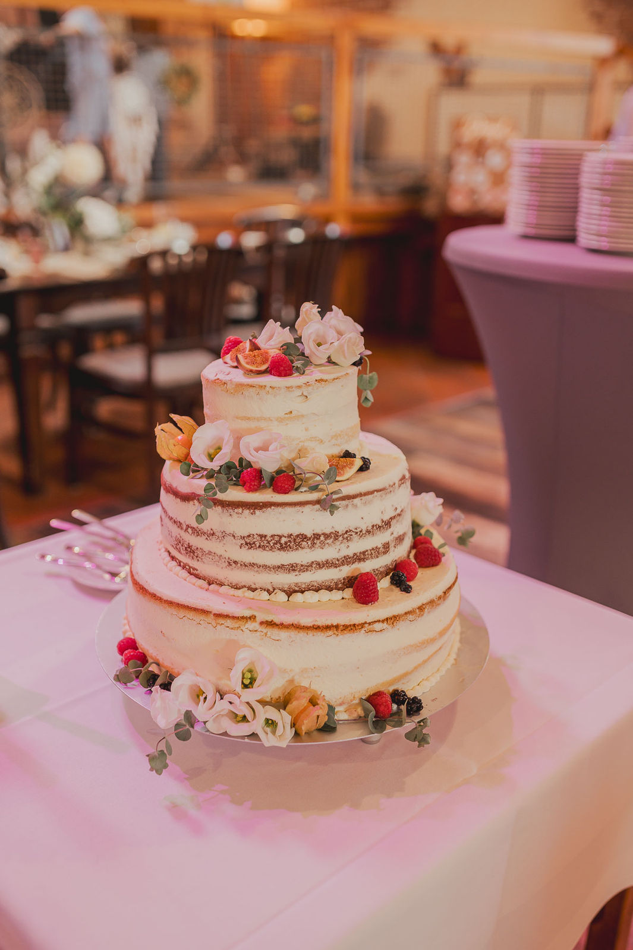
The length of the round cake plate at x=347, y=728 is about 347 millimeters.
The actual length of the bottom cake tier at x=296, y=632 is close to 286 millimeters.
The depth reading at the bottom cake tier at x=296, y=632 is 1105 millimeters.
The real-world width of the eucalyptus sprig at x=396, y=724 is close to 30 millimeters.
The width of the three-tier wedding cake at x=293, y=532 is 268 millimeters.
